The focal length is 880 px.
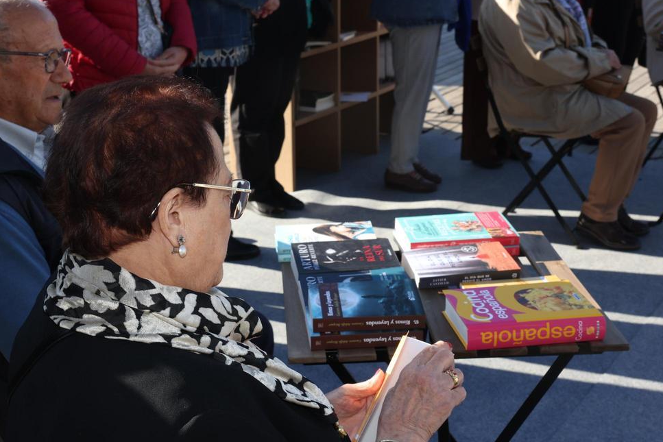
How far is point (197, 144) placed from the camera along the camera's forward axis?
1.34 metres

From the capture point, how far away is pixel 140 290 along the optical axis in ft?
4.31

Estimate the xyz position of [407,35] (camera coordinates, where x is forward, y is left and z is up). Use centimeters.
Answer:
(508, -44, 106)

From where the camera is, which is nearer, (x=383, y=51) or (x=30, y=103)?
(x=30, y=103)

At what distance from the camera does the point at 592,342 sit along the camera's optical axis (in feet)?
6.79

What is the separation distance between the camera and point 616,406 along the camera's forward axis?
3148 millimetres

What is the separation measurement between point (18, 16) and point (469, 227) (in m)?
1.39

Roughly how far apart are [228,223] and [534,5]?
3187 millimetres

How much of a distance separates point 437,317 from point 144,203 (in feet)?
3.51

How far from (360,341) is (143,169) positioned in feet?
2.92

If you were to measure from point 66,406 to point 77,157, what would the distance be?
0.37 metres

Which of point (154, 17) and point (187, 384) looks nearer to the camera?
point (187, 384)

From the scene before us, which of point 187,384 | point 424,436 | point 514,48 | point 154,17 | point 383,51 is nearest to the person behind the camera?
point 187,384

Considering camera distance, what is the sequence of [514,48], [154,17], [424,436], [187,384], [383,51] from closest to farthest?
[187,384]
[424,436]
[154,17]
[514,48]
[383,51]

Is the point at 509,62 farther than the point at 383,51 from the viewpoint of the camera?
No

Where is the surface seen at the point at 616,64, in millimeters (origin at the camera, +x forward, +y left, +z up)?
(4445, -1415, 778)

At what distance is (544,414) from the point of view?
309 centimetres

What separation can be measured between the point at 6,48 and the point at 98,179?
1.09 m

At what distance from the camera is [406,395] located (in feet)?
5.48

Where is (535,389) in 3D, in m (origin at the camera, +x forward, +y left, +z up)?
(2.16, -0.49, -0.41)

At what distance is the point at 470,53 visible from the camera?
550 centimetres

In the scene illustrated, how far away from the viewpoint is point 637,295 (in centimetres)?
400

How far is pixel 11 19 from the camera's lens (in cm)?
222
